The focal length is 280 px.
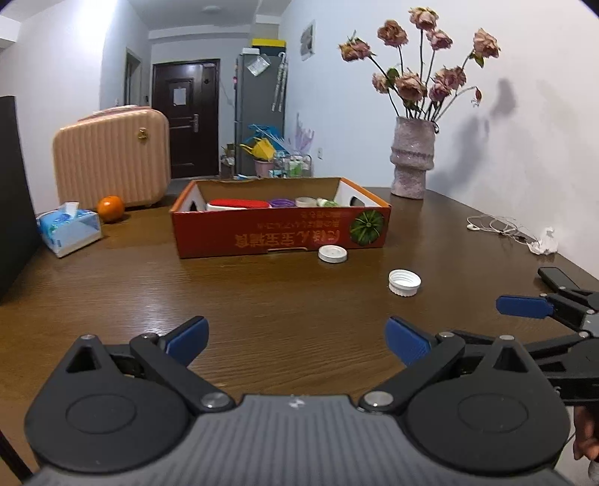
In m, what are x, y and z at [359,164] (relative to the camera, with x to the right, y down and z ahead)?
(0.349, -0.482, 1.528)

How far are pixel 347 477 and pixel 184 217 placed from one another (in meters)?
0.367

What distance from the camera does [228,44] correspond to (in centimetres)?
372.7

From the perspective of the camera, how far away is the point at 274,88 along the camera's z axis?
9.288ft

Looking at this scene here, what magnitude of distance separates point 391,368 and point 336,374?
0.164 feet

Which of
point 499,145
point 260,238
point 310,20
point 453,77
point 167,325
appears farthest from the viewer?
point 310,20

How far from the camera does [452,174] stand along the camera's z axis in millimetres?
843

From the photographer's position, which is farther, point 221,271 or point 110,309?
point 221,271

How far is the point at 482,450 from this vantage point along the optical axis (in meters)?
0.034

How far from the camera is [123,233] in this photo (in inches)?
18.11

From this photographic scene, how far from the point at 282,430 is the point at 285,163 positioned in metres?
2.241

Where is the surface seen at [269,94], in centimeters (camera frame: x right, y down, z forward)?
(-33.1, -177.1, 284.9)

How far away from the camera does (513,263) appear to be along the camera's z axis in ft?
1.356

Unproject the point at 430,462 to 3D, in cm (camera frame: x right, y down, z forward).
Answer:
(2.4, 3.9, 3.5)

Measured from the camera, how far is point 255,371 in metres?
0.214

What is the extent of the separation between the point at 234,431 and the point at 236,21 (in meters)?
4.896

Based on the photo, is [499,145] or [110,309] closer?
[110,309]

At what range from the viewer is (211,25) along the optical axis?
3.293 m

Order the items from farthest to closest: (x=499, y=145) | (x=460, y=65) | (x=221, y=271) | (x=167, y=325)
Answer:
(x=460, y=65)
(x=499, y=145)
(x=221, y=271)
(x=167, y=325)

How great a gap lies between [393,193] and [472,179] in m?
0.281

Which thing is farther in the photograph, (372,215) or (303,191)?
(303,191)

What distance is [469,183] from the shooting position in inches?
30.32

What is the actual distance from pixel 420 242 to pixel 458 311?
0.679 feet
